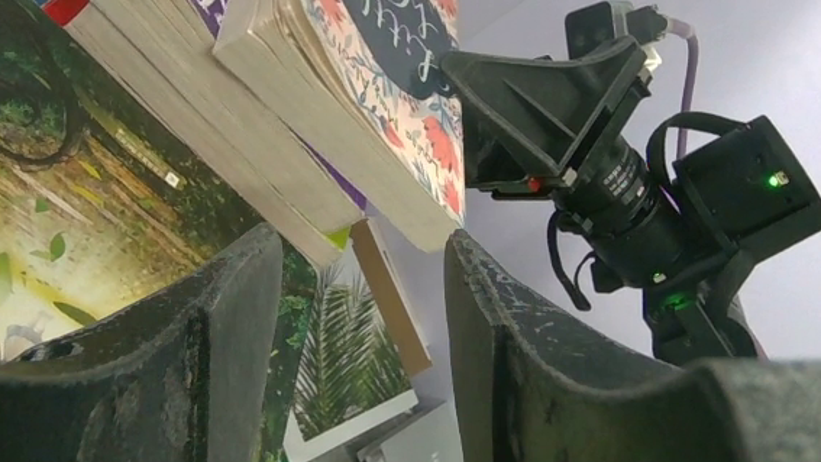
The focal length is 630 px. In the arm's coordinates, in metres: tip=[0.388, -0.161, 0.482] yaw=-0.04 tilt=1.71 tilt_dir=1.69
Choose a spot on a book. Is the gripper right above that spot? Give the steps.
Book: at (340, 21)
Spot straight below the gripper: (204, 336)
Offset right in the image ~ -0.013 m (measured parallel to the ground, though from here the point appears right of the landing spot)
Offset up in the image ~ 0.100 m
Image right, in the arm's axes = (cos(yaw), sin(yaw)) = (cos(-0.04), sin(-0.04)) = (0.999, -0.040)
Image up, in the arm's axes = (-sin(yaw), cos(yaw)) = (0.040, 0.999)
Move = offset right * image right + offset up * image up = -0.013 * (0.999, -0.040) + 0.100 * (0.040, 0.999) = (-0.009, 0.100) m
New position = tip + move = (0.388, -0.161) + (-0.009, 0.100) = (0.379, -0.061) m
Length of the move = sqrt((-0.009)**2 + 0.100**2) = 0.100 m
Lined up (within 0.02 m)? 0.100 >= 0.02, so no
